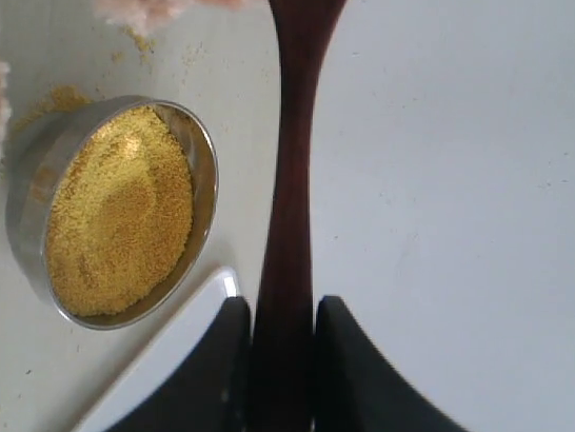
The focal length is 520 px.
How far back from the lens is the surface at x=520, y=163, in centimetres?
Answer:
Its depth is about 49.7 cm.
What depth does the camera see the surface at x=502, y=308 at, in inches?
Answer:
Roughly 21.0 in.
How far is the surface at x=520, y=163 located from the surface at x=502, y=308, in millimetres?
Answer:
Approximately 147 mm.
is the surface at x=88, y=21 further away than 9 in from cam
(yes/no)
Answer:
yes
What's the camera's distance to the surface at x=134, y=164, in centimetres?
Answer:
Approximately 32.3 cm.
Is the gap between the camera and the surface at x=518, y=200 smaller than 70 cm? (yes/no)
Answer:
yes
